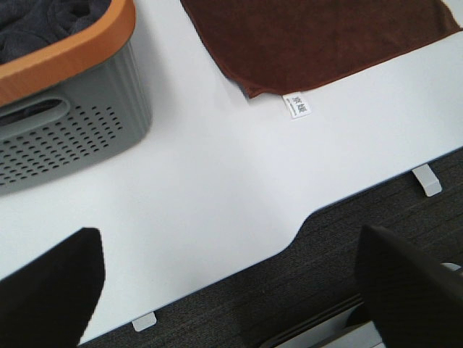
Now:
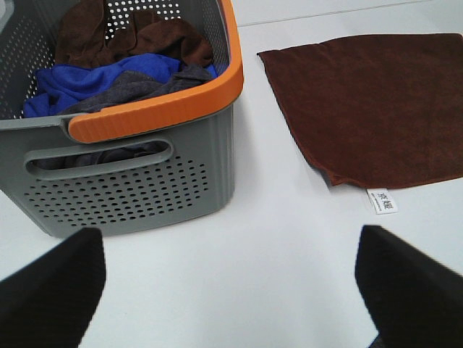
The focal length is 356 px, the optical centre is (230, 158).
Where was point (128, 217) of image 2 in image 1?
[40, 170]
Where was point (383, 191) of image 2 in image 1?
[297, 94]
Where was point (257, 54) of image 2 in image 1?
out of view
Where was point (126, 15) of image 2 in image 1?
out of view
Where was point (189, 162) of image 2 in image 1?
[93, 109]
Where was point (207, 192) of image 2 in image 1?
[123, 130]
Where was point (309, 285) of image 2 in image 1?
[236, 198]
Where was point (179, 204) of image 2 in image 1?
[94, 148]
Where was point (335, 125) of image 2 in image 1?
[247, 25]
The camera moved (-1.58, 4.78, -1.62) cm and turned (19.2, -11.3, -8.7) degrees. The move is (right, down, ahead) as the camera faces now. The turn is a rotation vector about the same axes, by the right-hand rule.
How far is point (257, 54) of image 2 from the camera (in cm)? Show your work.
In image 1: out of view, so can't triangulate
Estimated depth ~ 63.9 cm
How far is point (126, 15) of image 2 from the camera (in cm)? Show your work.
In image 1: out of view, so can't triangulate
Estimated depth ~ 57.1 cm
